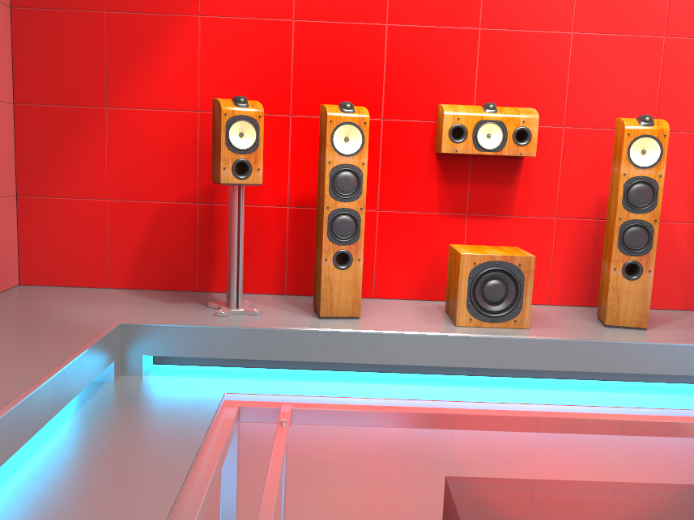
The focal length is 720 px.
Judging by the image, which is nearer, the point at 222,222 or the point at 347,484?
the point at 347,484

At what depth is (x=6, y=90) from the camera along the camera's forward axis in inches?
149

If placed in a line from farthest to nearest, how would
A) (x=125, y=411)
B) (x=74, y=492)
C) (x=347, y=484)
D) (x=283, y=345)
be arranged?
(x=283, y=345), (x=125, y=411), (x=74, y=492), (x=347, y=484)

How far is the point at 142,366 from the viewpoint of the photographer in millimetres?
3306

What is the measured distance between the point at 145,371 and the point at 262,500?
9.06 ft

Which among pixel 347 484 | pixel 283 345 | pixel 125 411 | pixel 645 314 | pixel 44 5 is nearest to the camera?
pixel 347 484

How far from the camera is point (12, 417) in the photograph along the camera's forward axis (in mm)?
2169

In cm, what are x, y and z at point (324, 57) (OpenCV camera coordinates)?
(-12, -109, 388)

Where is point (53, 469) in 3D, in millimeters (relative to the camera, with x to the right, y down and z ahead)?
(-954, 682, 2320)

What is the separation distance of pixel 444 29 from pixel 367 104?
572mm

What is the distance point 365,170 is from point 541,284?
1.33m

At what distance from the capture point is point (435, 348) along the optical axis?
3.31m

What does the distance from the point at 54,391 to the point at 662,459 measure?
2.15m

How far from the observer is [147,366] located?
134 inches

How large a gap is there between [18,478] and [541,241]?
114 inches

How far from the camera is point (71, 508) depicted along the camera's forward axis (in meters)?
2.08

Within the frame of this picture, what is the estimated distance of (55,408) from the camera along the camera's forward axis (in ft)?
8.25

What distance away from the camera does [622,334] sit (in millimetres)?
3467

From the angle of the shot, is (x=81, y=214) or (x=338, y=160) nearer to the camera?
(x=338, y=160)

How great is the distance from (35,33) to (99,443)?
2400 millimetres

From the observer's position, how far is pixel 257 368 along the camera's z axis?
3507mm

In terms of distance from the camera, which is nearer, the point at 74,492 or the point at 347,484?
the point at 347,484

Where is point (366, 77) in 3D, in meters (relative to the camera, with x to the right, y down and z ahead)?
(0.11, -0.99, 3.90)
